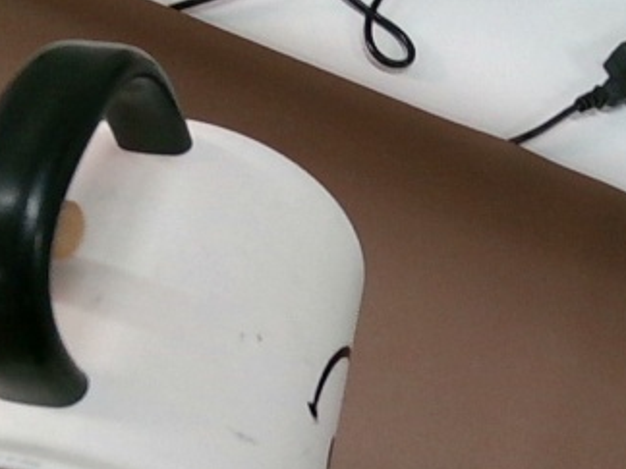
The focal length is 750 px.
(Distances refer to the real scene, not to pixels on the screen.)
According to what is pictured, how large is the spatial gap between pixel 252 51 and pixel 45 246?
45.6 centimetres

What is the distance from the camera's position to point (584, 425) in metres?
0.47

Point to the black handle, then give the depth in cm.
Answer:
(18,242), 10.1 cm

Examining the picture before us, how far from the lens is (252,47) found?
1.774 ft

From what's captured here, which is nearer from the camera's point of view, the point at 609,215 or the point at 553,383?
the point at 553,383

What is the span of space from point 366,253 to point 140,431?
36.9cm

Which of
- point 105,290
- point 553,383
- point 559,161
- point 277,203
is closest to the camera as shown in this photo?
point 105,290

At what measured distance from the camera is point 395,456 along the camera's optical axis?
0.44m

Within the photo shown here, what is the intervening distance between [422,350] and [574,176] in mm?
183

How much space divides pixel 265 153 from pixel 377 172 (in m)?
0.35

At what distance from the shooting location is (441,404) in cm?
46.0

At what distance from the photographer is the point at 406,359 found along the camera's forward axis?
1.534 ft

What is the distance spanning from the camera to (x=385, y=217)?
19.85 inches

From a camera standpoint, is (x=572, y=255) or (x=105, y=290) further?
(x=572, y=255)

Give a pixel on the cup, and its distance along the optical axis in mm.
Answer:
(192, 338), 141 mm

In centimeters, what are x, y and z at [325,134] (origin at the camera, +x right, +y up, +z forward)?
(0.9, 6.9, 52.2)

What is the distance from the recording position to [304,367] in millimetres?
156

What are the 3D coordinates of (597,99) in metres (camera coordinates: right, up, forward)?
(0.221, 0.104, 0.572)

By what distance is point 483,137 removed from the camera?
0.54m
